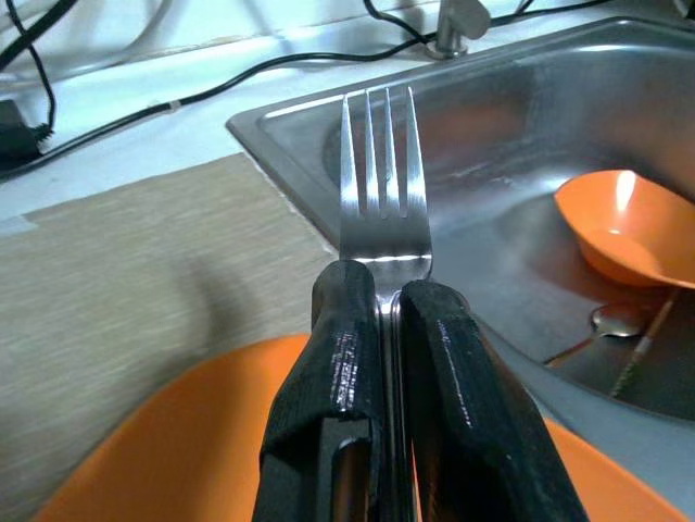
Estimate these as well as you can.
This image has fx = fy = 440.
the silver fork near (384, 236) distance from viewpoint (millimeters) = 124
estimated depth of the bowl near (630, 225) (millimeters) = 530
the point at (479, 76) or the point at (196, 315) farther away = point at (479, 76)
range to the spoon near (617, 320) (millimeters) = 441
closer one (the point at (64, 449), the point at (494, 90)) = point at (64, 449)
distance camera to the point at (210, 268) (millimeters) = 248
